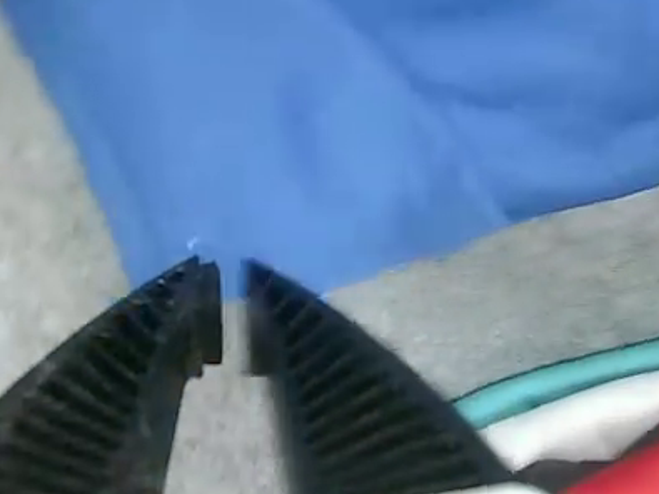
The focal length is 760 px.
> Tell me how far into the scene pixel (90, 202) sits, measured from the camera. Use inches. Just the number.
8.0
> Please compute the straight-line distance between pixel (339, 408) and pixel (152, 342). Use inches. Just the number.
1.2
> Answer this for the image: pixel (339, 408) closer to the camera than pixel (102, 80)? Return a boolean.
true
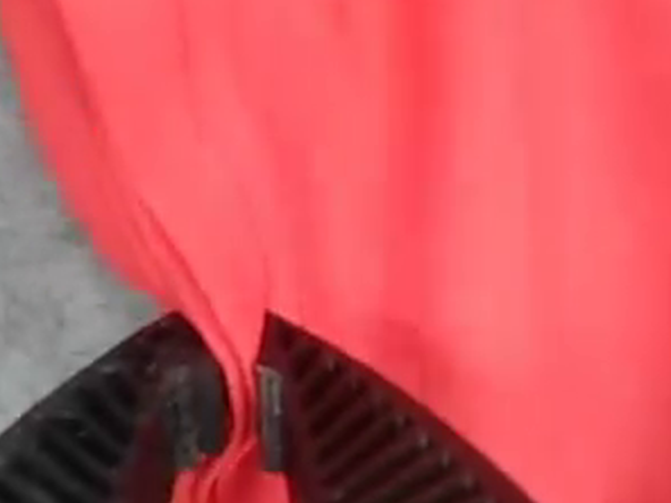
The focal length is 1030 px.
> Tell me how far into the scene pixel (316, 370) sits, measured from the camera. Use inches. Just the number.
4.6
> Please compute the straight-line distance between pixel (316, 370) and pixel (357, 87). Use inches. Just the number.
1.3
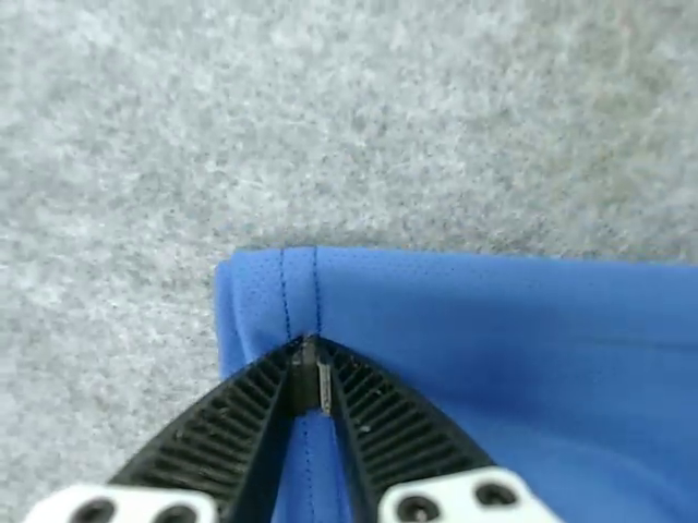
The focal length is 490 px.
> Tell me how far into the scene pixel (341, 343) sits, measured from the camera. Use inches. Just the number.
4.6
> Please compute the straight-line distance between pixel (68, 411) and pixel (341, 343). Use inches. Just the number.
3.0
